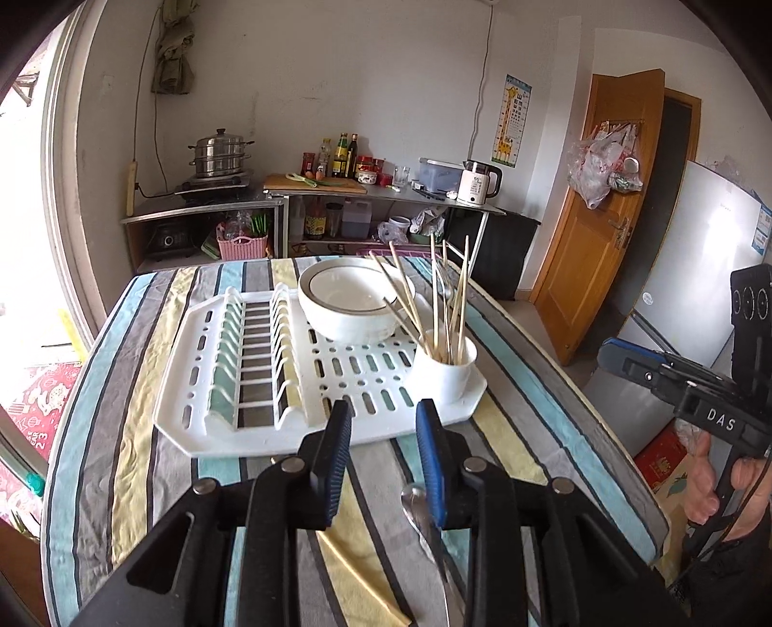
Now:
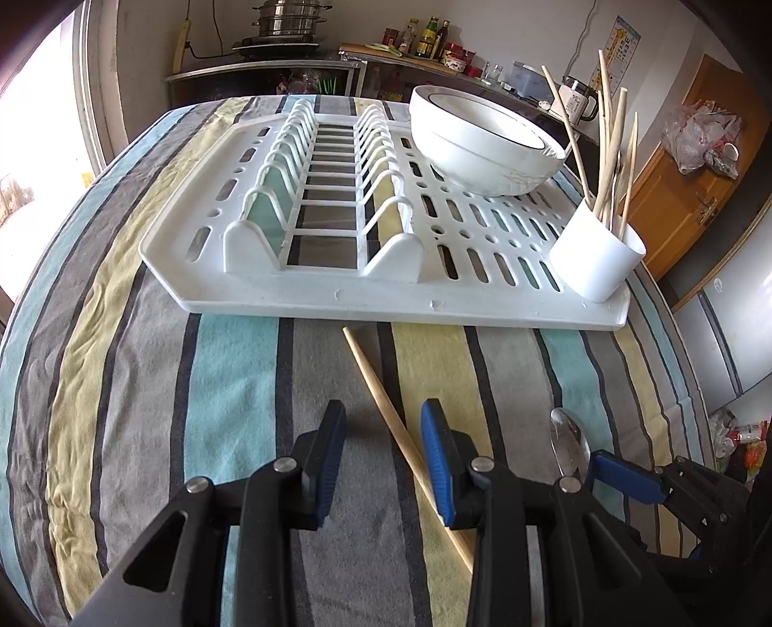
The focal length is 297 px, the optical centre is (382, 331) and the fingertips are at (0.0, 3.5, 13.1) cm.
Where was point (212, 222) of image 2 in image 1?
[191, 402]
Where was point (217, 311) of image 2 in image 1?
[206, 456]
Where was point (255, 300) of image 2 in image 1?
[225, 449]
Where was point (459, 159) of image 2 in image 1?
[334, 332]
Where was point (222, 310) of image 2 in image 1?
[208, 456]
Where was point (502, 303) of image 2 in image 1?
[362, 428]
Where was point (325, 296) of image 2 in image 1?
[259, 444]
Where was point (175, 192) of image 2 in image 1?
[163, 379]
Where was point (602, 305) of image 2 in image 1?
[455, 403]
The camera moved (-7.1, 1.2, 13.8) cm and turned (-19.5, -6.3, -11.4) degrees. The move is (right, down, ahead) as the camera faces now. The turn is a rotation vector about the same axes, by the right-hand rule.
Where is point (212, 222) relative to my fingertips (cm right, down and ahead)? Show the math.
Same point in image 1: (191, 402)
Lens distortion: too large to triangulate
Depth: about 16.4 cm
Right of the camera: about -11.3 cm
Down from the camera: about -7.3 cm
From the fingertips = (right, down, depth) - fingertips = (-11.3, -7.3, 16.4) - (0.0, 3.5, 13.1) = (-11.3, -10.8, 3.3) cm
If I closed now, would that point be between the fingertips? no
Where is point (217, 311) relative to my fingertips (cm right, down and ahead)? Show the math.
Same point in image 1: (206, 456)
Lens distortion: too large to triangulate
Depth: about 13.2 cm
Right of the camera: about -8.2 cm
Down from the camera: about -1.0 cm
From the fingertips = (right, down, depth) - fingertips = (-8.2, -1.0, 13.2) - (0.0, 3.5, 13.1) = (-8.2, -4.5, 0.1) cm
If I closed now, would that point be between the fingertips? no
